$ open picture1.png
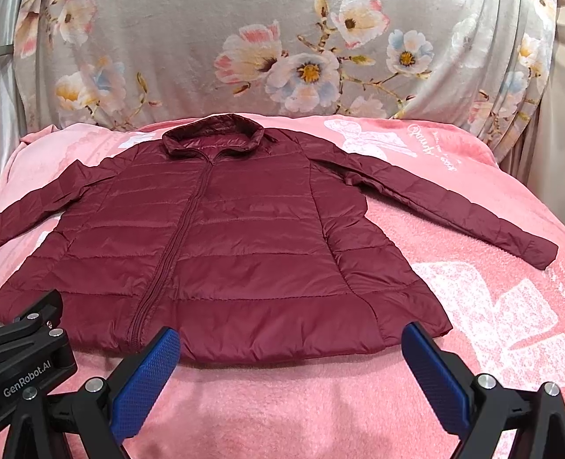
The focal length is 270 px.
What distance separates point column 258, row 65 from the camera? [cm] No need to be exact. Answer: 63 centimetres
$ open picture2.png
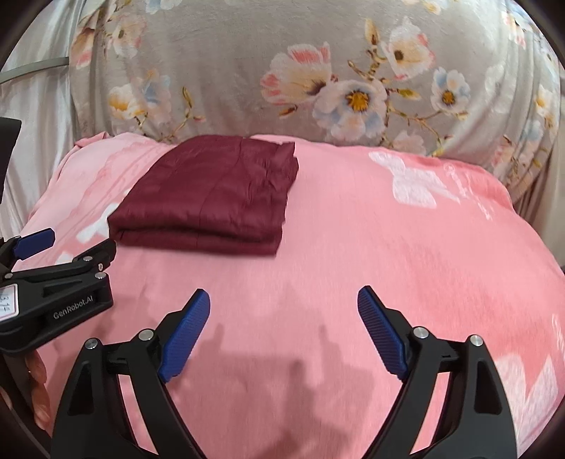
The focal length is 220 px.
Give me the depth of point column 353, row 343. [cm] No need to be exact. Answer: 16 centimetres
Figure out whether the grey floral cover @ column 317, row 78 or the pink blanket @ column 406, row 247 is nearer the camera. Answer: the pink blanket
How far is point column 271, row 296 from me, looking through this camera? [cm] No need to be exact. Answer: 21 centimetres
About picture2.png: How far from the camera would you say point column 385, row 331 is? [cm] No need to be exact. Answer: 8 centimetres
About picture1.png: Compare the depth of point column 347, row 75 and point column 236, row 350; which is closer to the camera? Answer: point column 236, row 350
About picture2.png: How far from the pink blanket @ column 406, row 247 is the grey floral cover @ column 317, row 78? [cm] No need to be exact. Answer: 45 centimetres
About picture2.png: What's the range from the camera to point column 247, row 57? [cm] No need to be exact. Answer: 40 centimetres
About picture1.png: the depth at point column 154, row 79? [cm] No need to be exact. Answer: 61 centimetres
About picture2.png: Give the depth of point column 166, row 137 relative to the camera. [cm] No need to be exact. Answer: 60 centimetres
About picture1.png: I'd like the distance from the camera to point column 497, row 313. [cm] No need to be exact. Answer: 23 centimetres
